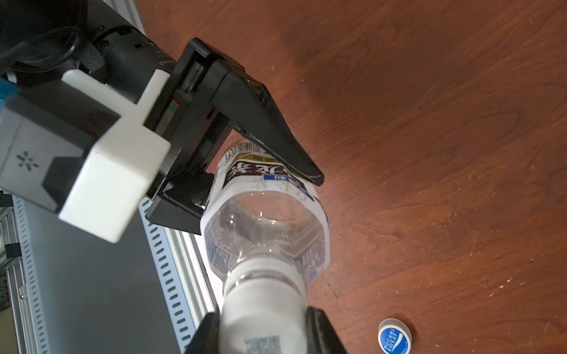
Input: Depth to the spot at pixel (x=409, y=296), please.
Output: 32.4 centimeters or so.
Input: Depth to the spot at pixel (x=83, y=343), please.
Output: 47.3 centimeters or so.
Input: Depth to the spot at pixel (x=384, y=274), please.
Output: 33.3 centimeters or so.
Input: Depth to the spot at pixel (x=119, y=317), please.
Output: 45.1 centimeters or so.
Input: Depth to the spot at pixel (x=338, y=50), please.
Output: 36.5 centimeters or so.
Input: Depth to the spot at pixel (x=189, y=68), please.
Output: 13.9 centimeters or so.
